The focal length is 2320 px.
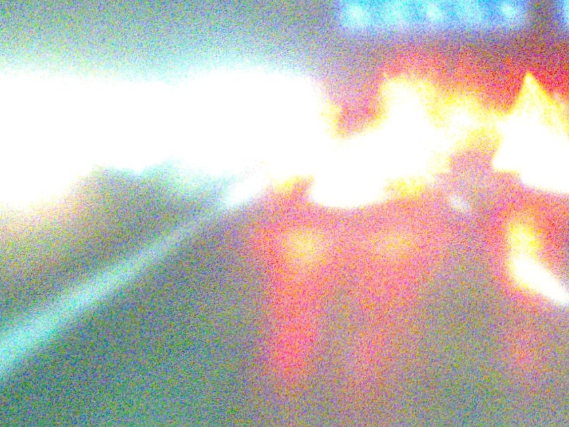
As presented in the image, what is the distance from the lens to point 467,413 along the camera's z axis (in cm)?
1189

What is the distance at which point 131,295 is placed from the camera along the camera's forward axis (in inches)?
798

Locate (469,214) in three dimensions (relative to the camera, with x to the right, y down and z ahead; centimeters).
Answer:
(237, 2, 2978)

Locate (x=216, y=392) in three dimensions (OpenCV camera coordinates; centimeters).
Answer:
(-37, 98, 1280)

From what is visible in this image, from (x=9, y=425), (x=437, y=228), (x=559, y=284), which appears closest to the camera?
(x=9, y=425)

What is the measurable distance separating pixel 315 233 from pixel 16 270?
945cm

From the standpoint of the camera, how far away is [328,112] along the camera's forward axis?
29.7 m

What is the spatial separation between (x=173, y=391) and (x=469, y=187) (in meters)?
17.1

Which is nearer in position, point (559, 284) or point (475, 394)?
point (475, 394)

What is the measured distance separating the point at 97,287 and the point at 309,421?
346 inches

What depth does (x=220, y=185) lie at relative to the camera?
29.5 m

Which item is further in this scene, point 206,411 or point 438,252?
point 438,252

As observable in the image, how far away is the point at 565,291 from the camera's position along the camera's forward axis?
65.6 feet

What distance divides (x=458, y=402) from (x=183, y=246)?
1442 cm

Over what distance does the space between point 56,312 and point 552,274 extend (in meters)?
6.33

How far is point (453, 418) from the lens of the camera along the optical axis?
11574mm

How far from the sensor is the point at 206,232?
29.9 meters

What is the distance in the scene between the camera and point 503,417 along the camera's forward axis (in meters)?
12.0

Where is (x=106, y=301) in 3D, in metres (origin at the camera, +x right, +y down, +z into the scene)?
(-1.43, 0.71, 18.82)

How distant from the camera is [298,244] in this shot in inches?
1171

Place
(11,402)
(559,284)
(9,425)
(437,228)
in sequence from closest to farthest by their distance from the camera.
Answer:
1. (9,425)
2. (11,402)
3. (559,284)
4. (437,228)

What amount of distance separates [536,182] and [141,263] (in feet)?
56.6

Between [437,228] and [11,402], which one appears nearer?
[11,402]
